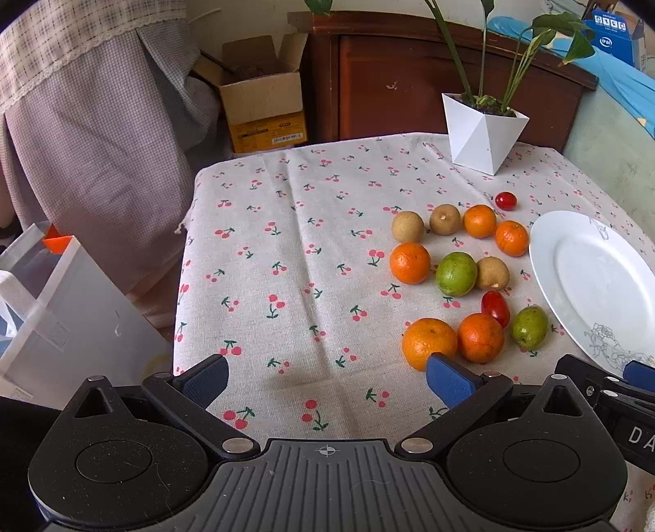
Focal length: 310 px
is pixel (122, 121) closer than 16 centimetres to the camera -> nope
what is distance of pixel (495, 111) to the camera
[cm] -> roughly 28 centimetres
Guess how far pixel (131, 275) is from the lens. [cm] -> roughly 44 centimetres
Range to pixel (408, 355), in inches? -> roughly 7 inches
